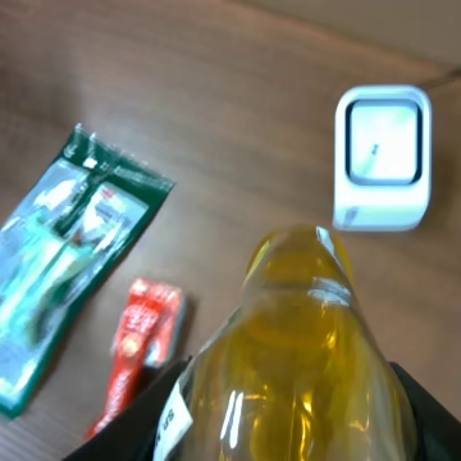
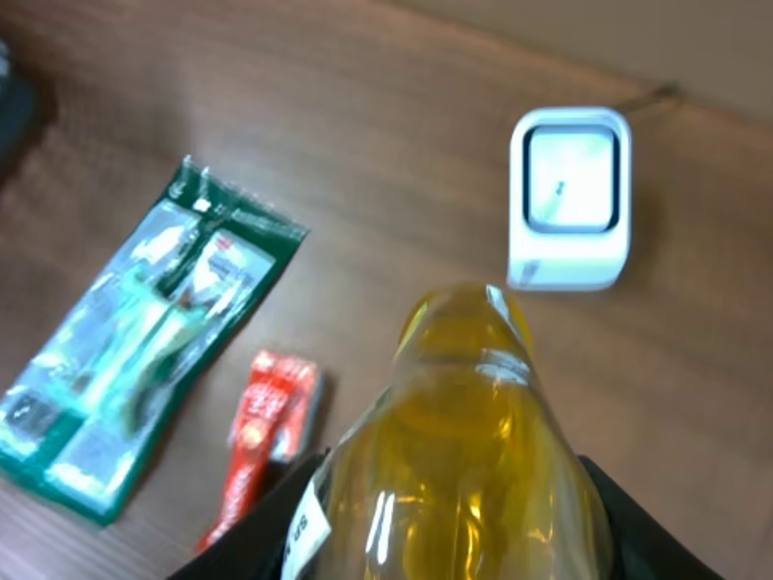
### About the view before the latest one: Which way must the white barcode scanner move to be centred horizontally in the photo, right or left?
left

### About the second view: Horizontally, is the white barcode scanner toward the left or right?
right

